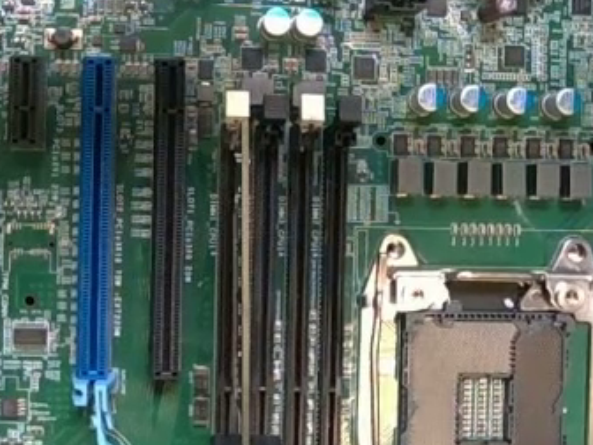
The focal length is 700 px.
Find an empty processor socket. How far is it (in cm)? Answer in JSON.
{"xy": [491, 408], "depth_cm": 21.0}
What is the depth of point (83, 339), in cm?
19.8
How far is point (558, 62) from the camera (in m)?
0.213
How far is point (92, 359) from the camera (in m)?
0.198
